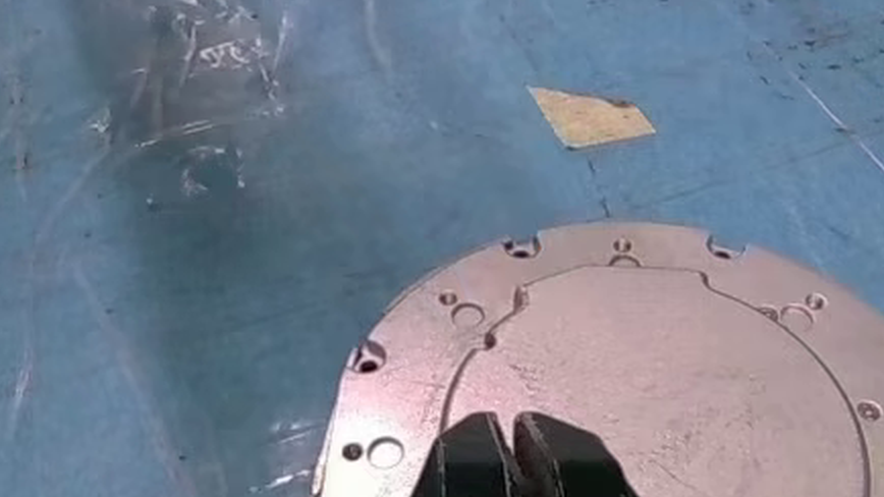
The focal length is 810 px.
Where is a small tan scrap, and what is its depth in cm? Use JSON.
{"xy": [591, 119], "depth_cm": 21.8}
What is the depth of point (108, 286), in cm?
19.3
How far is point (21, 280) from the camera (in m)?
0.196
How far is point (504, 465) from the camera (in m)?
0.087
